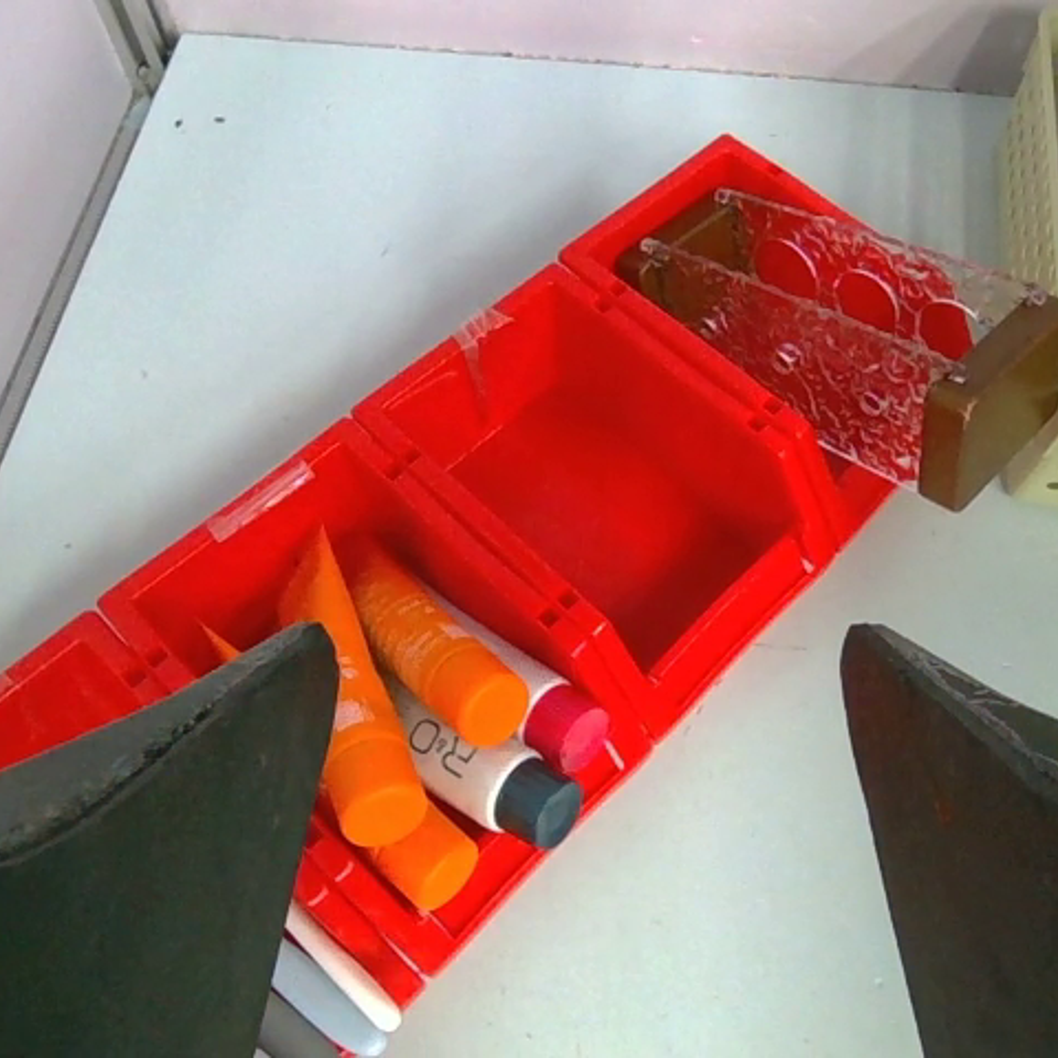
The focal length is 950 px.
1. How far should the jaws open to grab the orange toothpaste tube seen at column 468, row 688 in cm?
2.9 cm
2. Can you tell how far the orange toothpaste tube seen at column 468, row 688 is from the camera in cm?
32.6 cm
